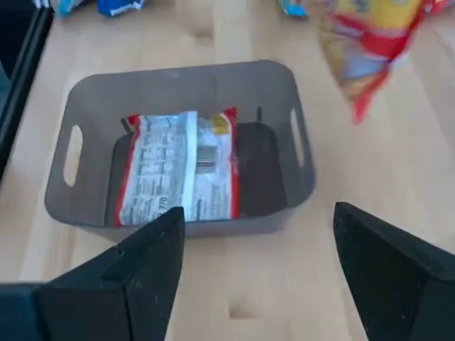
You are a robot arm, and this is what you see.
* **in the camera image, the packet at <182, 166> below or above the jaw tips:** above
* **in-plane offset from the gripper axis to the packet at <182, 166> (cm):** 5.2 left and 3.6 down
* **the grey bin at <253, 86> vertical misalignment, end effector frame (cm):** 2.8 up
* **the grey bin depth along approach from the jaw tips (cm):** 20.7
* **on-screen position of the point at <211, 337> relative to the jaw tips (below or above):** below
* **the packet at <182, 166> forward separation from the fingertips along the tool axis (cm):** 16.4
